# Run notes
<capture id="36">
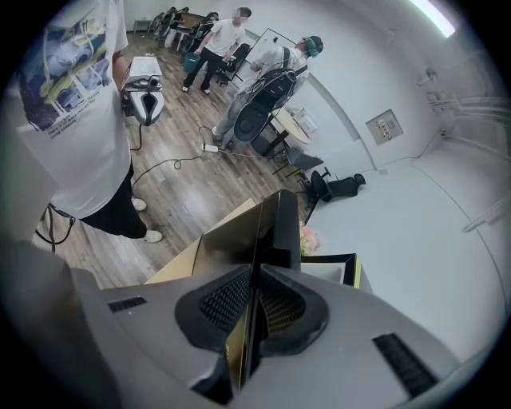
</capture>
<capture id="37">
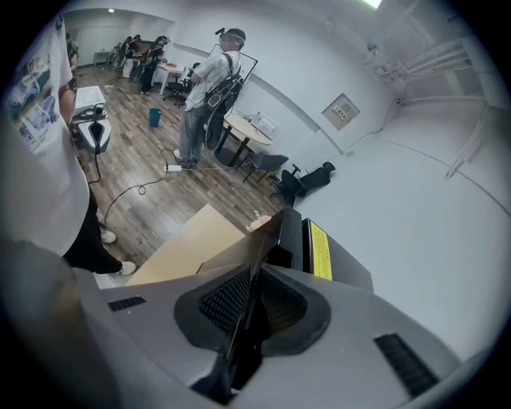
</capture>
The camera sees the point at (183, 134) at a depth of 1.26 metres.
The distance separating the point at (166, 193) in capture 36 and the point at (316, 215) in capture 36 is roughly 2.39 metres.
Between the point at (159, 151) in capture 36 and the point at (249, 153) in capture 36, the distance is 1.34 metres.
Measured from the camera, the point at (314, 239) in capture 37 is 0.15 metres away.
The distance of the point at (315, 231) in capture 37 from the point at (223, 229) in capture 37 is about 0.54 metres.
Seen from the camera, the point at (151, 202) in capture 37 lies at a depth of 1.07 metres.
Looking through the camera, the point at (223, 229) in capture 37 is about 0.62 metres away.
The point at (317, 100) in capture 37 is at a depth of 1.68 metres.
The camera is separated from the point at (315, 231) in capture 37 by 0.16 metres.
